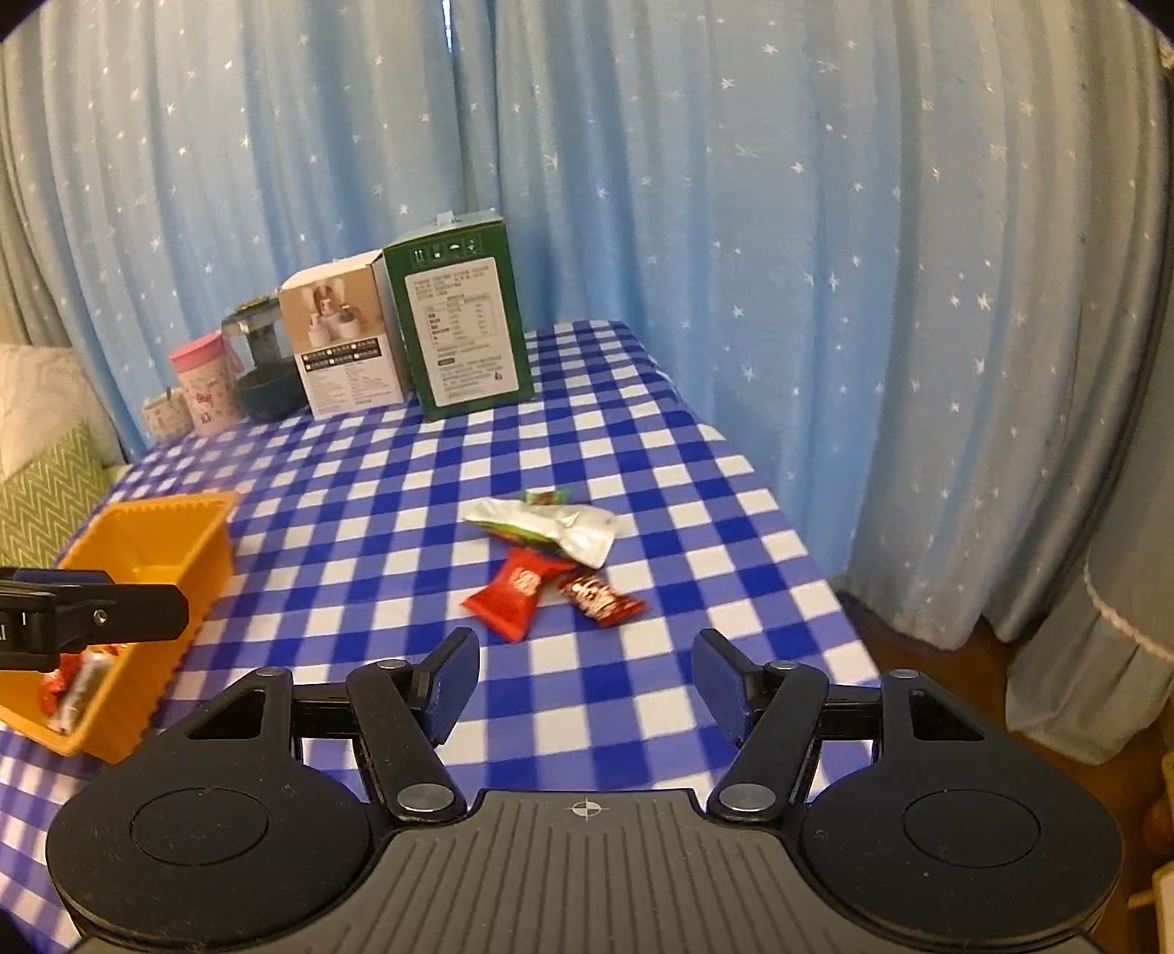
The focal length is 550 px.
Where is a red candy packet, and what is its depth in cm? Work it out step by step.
Location: (507, 604)
Edge pixels: (488, 626), (541, 555)
Apparent size = √((541 - 488)² + (626 - 555)²) = 89 px
True size ≈ 5.9 cm
Depth = focal length · true size / apparent size = 550 · 5.9 / 89 = 36.5 cm
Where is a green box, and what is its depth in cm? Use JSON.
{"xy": [450, 273], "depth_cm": 51.3}
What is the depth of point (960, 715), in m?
0.066
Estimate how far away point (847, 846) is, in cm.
4.6
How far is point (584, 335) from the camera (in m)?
0.784
